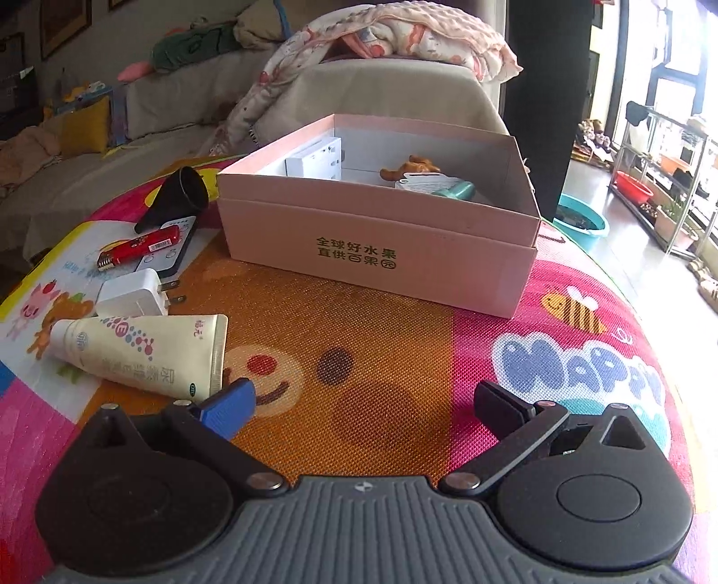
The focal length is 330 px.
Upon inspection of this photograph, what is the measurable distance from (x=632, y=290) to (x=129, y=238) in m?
1.582

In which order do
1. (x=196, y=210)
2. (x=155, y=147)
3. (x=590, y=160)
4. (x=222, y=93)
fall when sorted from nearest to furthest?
(x=196, y=210)
(x=155, y=147)
(x=222, y=93)
(x=590, y=160)

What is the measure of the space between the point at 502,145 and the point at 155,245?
33.1 centimetres

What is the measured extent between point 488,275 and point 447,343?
4.4cm

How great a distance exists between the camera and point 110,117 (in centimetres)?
98.6

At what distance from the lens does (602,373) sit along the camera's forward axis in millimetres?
157

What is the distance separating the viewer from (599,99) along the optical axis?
2279 millimetres

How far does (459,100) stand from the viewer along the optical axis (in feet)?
1.176

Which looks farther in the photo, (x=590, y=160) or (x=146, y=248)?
(x=590, y=160)

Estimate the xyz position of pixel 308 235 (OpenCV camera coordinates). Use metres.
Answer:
(-0.033, -0.041, 0.197)

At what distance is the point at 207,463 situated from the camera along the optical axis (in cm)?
6.3

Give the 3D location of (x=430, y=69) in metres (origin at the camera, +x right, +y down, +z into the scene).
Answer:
(0.088, -0.304, 0.353)

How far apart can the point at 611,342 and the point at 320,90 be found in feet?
1.442

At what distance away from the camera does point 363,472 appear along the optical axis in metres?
0.125

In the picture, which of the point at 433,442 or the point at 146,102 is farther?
the point at 146,102

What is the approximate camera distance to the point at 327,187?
17.3 cm

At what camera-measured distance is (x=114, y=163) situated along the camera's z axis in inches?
29.57

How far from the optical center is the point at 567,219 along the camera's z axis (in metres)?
1.213

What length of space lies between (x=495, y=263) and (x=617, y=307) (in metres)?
0.138

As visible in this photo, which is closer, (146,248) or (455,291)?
(455,291)

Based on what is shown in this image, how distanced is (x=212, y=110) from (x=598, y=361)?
1.147 metres

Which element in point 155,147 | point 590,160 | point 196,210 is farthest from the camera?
point 590,160

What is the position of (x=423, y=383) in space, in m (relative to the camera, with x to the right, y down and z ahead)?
(0.029, 0.039, 0.159)
